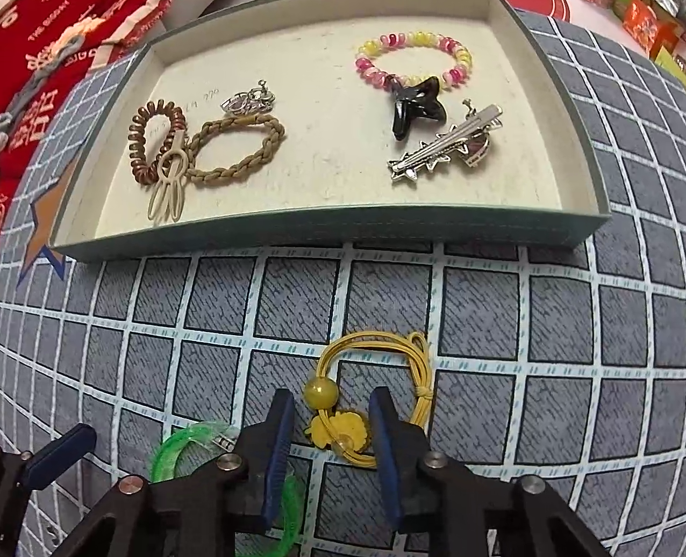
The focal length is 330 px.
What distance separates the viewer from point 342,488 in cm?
11.4

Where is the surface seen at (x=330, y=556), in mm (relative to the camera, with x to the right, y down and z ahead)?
(-4, 118, 104)

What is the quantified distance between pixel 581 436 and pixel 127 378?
0.741ft

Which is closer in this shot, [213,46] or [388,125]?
[388,125]

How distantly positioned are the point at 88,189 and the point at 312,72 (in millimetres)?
169

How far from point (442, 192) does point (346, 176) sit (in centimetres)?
4.5

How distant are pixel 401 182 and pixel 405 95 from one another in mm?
46

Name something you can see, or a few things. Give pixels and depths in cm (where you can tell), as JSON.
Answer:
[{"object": "round bead", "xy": [321, 392], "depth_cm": 11.9}, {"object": "shallow grey-green tray", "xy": [338, 232], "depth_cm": 13.2}, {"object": "brown spiral hair tie", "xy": [153, 138]}, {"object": "grey grid-patterned mat", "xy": [580, 380], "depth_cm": 11.0}, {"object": "pink-and-yellow beaded bracelet", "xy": [414, 57]}]

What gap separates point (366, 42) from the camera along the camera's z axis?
0.17 metres

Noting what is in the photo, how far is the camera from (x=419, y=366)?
0.12 m

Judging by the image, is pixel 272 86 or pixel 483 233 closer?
pixel 483 233

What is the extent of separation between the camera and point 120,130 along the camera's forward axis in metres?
0.20

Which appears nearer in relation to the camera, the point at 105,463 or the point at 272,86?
the point at 105,463

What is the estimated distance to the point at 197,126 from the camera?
186 millimetres

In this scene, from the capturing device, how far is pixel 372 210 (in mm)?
112

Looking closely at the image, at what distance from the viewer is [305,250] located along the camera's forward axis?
148 mm

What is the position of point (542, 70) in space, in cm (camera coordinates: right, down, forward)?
(11.0, -11.9, 13.1)

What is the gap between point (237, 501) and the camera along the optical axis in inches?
2.48
